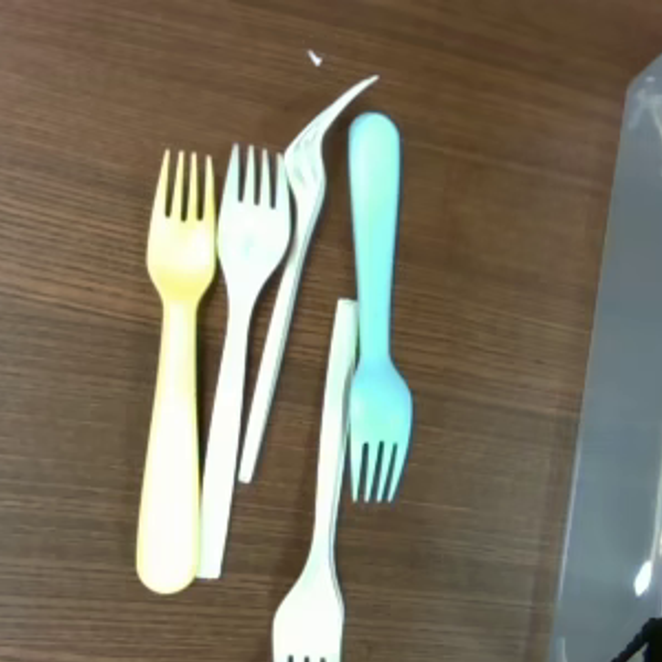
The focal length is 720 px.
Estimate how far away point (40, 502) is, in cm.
24.9
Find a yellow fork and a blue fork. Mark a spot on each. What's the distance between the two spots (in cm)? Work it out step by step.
Yellow fork: pixel (175, 378), depth ~ 26.1 cm
Blue fork: pixel (374, 310), depth ~ 28.6 cm
Gap in the image plane ~ 8.0 cm
Depth gap = 28.6 - 26.1 = 2.5 cm
Straight-line distance = sqrt(gap in the image plane**2 + depth gap**2) = sqrt(8.0**2 + 2.5**2) = 8.4 cm
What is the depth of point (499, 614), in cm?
28.9
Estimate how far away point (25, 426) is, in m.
0.251
